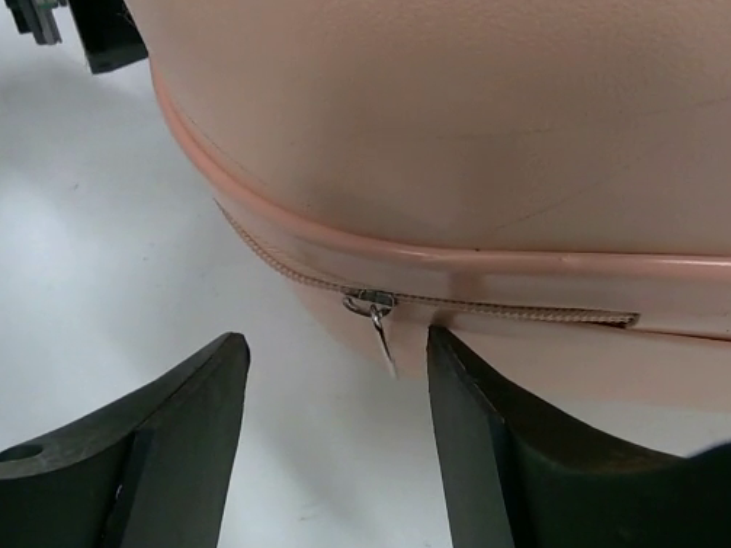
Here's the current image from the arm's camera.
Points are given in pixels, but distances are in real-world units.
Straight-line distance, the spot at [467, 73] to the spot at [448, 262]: 39 millimetres.
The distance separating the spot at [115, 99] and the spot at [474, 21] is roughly 343 millimetres.
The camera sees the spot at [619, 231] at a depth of 99 millimetres.
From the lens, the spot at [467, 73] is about 82 millimetres away.
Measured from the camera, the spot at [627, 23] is 72 millimetres away.
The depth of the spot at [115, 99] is 362 millimetres.
